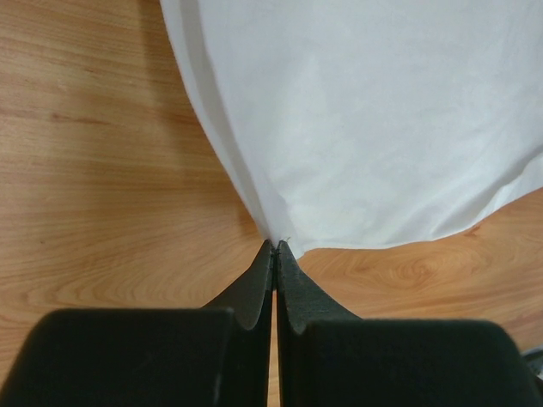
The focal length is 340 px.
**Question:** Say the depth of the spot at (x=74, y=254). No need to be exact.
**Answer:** 15 cm

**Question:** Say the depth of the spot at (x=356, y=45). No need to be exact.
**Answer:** 18 cm

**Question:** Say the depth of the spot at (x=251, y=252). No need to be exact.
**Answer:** 20 cm

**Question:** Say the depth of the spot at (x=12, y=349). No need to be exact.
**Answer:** 15 cm

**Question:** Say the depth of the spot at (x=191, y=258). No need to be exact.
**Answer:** 18 cm

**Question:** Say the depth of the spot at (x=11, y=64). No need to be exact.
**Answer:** 12 cm

